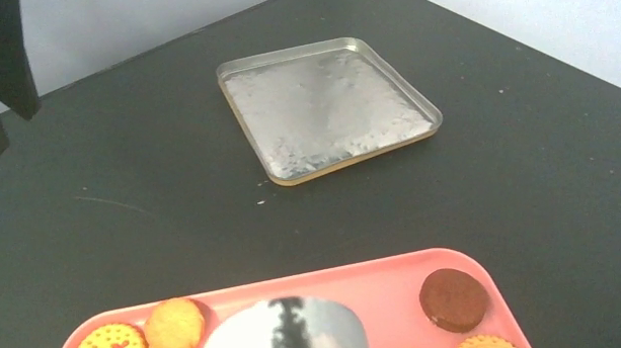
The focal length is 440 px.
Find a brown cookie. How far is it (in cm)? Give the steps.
Position in the image: (453, 294)
Opposite edges: (423, 285), (483, 315)
Apparent size = sqrt((483 - 423)^2 + (315 - 285)^2) = 67 px
True size: about 4.3 cm
Depth = focal length * true size / apparent size = 440 * 4.3 / 67 = 28.2 cm
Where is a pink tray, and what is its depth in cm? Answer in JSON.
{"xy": [363, 284], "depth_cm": 32.7}
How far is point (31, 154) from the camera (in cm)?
42.9
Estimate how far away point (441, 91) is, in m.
0.478
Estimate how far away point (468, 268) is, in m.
0.328
